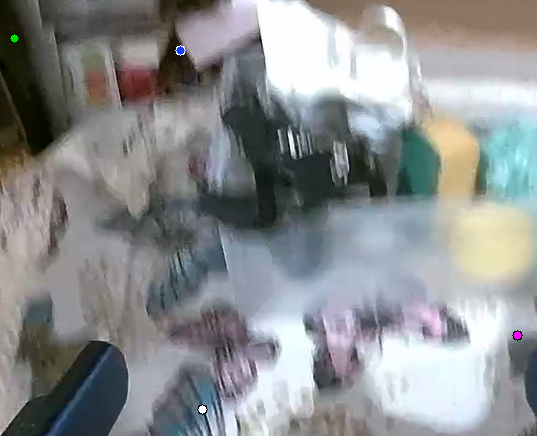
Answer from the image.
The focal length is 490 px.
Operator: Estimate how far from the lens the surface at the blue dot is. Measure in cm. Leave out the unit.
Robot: 34.0
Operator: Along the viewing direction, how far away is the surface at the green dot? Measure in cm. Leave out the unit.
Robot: 23.7
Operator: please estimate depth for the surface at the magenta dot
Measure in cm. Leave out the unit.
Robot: 21.2
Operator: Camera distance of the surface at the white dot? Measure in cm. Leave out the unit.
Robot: 19.3
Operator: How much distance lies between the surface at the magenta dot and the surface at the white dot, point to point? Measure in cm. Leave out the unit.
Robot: 15.4
